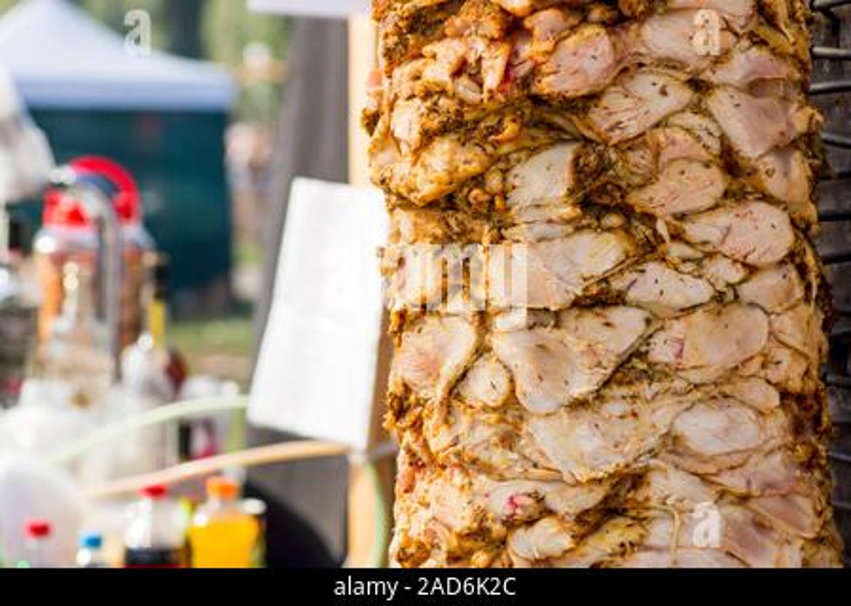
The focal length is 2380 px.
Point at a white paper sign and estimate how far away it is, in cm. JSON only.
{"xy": [325, 317], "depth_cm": 276.9}
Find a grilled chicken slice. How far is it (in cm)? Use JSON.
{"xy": [603, 434], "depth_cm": 192.6}
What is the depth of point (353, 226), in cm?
271.3
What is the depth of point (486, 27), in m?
1.933
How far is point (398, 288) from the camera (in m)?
1.986
